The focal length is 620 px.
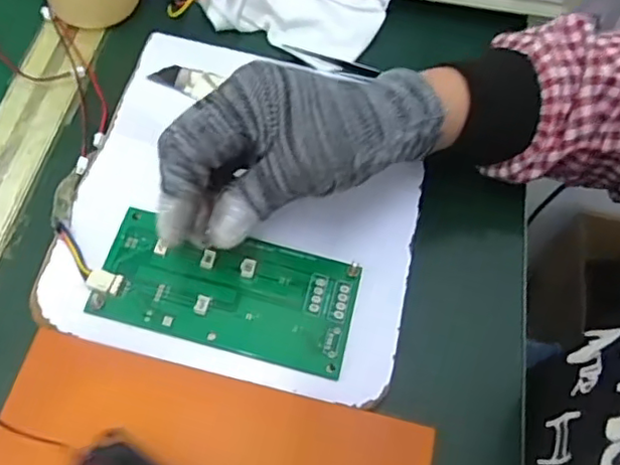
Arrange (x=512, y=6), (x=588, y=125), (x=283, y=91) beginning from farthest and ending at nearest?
(x=512, y=6)
(x=588, y=125)
(x=283, y=91)

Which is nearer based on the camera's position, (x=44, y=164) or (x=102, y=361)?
(x=102, y=361)

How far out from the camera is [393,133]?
298 millimetres

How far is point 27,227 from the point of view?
354 mm

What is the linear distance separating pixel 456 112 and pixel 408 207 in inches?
2.58

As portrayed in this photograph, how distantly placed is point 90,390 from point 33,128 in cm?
18.3

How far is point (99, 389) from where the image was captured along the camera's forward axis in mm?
296

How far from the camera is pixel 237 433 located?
0.975ft

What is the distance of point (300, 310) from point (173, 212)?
9.0 cm

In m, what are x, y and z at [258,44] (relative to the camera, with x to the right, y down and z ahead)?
(-0.037, -0.134, 0.440)

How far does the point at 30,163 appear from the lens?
376 mm

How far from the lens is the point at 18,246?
0.348 metres

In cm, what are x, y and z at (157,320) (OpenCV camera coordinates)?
(-7.9, 4.6, 31.7)

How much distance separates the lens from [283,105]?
0.277 meters

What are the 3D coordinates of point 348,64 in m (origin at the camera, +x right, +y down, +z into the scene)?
(0.026, -0.114, 0.420)

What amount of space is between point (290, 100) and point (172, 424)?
0.535 feet

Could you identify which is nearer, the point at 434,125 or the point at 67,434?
the point at 67,434

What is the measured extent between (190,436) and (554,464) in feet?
0.539

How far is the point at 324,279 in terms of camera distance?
336mm

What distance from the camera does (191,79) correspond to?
0.388 meters

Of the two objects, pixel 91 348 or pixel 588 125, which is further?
pixel 588 125

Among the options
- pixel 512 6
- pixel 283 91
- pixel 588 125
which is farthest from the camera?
pixel 512 6

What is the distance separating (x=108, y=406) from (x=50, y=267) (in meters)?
0.084
